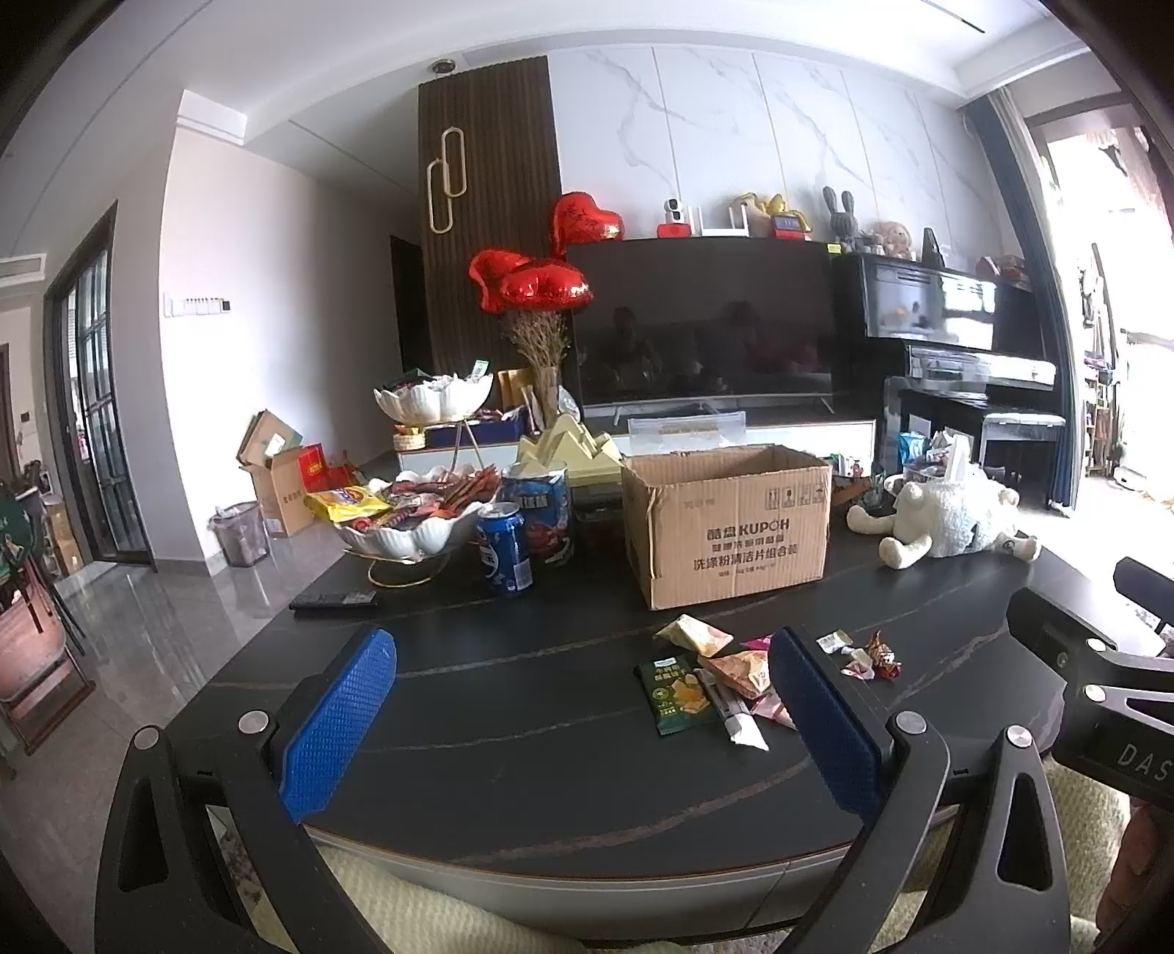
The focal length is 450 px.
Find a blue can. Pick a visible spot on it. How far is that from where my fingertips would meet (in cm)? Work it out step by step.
Where the fingertips would meet: at (580, 616), depth ≈ 13.1 cm
Blue can: at (499, 528), depth ≈ 54.2 cm
Ahead = object depth - fingertip depth = 54.2 - 13.1 = 41.1 cm
Right of the fingertips ≈ -10.0 cm
Down from the fingertips ≈ 0.1 cm
Straight-line distance = √(ahead² + right² + down²) = √(41.1² + (-10.0)² + 0.1²) = 42.3 cm
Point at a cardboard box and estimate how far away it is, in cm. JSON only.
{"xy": [731, 521], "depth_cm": 47.0}
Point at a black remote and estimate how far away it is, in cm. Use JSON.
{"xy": [356, 601], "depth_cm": 55.9}
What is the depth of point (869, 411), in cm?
162.1
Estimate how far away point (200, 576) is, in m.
1.609
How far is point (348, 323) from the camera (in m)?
2.894
